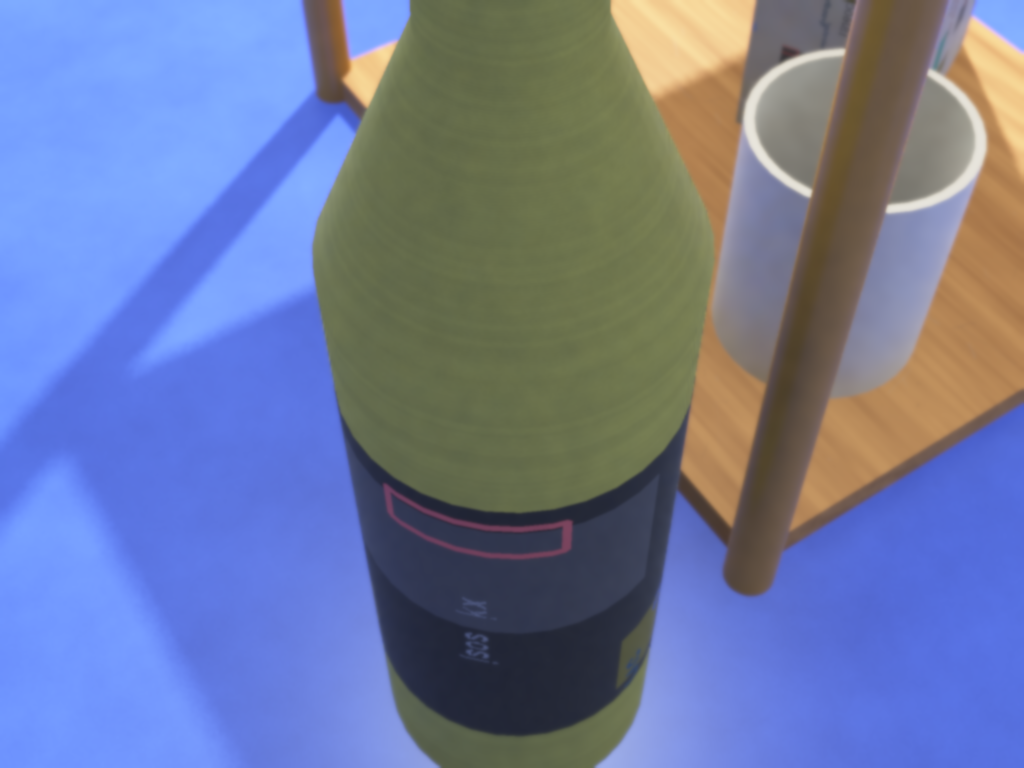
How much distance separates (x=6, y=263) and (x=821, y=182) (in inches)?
13.20

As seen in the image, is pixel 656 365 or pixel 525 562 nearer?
pixel 656 365

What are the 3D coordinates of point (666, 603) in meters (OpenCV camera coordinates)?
(0.048, 0.068, 0.416)

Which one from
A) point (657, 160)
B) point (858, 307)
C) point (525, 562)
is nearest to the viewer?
point (657, 160)

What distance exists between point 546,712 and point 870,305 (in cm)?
16.2

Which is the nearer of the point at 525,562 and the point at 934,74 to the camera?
the point at 525,562

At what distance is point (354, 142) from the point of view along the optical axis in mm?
237

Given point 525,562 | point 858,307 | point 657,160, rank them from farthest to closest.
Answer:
1. point 858,307
2. point 525,562
3. point 657,160

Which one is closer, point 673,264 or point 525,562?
point 673,264

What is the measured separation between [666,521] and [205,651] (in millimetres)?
171

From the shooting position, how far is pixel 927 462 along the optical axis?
44.7 centimetres

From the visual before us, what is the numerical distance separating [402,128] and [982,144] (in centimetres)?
23.6

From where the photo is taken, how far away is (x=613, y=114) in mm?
215

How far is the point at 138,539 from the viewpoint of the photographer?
1.416 feet

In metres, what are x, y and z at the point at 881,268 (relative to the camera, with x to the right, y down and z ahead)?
(0.108, -0.034, 0.397)

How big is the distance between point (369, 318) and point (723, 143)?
315mm

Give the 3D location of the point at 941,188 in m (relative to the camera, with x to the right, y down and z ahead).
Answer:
(0.136, -0.062, 0.427)

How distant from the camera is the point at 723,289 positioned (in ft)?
1.47

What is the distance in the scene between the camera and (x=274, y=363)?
1.555ft

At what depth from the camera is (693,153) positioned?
518 mm

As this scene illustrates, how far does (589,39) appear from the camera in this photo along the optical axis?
0.20m

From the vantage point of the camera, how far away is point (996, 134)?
1.715 feet

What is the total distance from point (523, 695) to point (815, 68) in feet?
0.71
